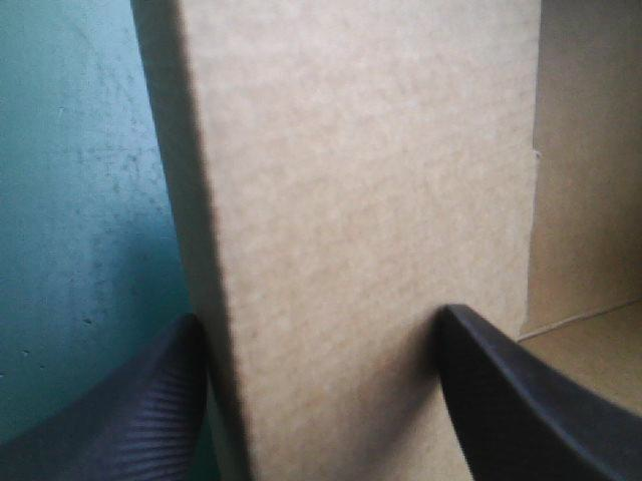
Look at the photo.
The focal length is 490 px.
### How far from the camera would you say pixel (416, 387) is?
4.7 in

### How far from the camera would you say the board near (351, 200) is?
3.7 in

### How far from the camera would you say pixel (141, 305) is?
10.7 in

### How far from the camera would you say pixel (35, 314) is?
9.9 in

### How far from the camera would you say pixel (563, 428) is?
2.7 in

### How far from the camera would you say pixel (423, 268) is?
4.5 in

